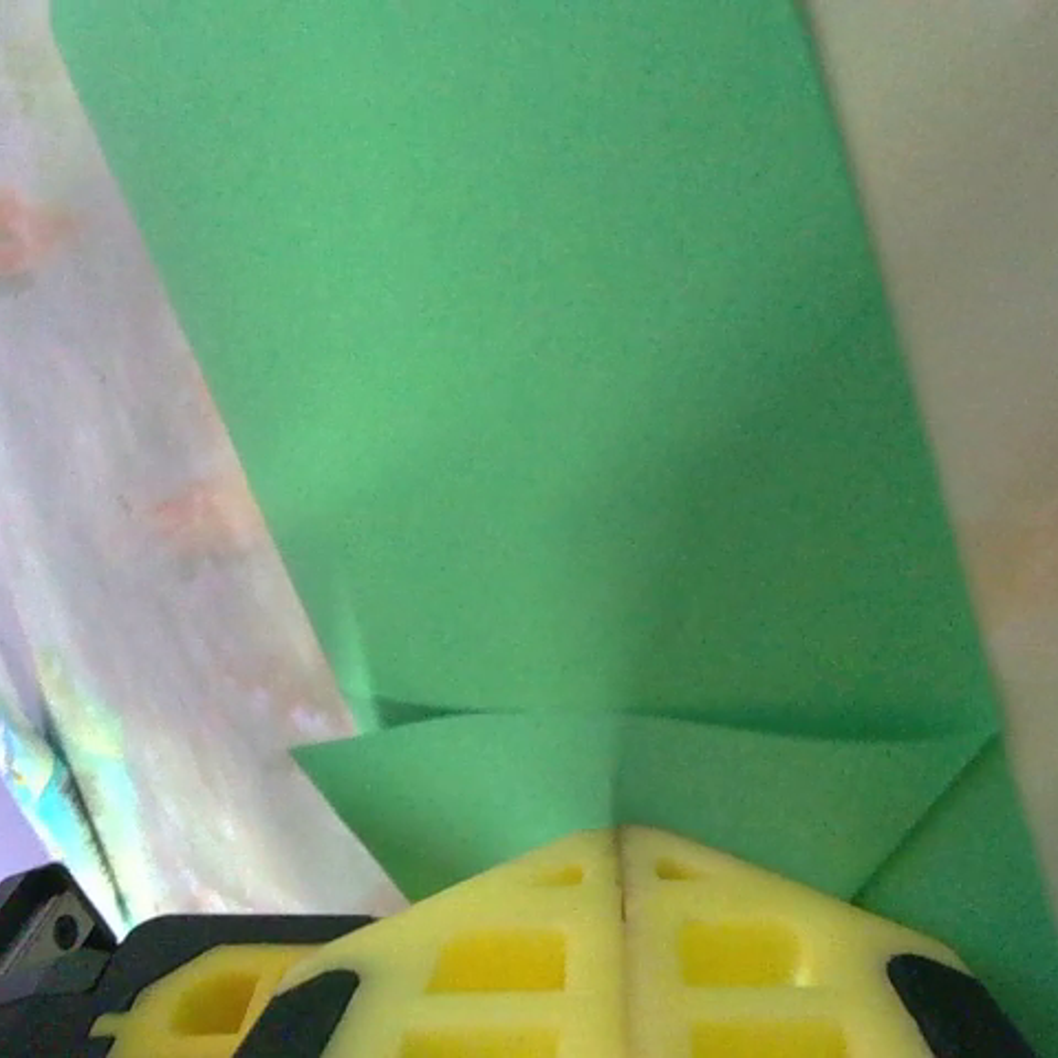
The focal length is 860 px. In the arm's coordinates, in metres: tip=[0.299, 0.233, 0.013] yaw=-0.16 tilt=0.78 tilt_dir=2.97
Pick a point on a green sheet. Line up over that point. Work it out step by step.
Green sheet: pixel (519, 270)
Going straight down, the gripper lands at: (636, 855)
Error right in the picture ≈ -0.012 m
Error up in the picture ≈ 0.061 m
Picture right, in the arm's axes = (cos(yaw), sin(yaw)) = (cos(-0.16), sin(-0.16)) = (0.987, -0.159)
Picture up, in the arm's axes = (-sin(yaw), cos(yaw)) = (0.159, 0.987)
Move = error right × picture right + error up × picture up = -0.012 × (0.987, -0.159) + 0.061 × (0.159, 0.987) = (-0.002, 0.062) m
New position = tip + move = (0.299, 0.233) + (-0.002, 0.062) = (0.297, 0.295) m
Length of the move = √((-0.002)² + 0.062²) = 0.062 m
Lined up already (within 0.02 m)? 0.062 ≥ 0.02, so no
